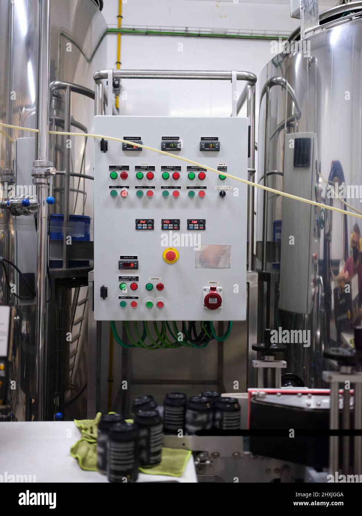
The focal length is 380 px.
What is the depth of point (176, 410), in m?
0.88
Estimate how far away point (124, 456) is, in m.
0.77
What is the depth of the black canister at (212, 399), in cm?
93.5
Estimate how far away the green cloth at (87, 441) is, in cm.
90.7
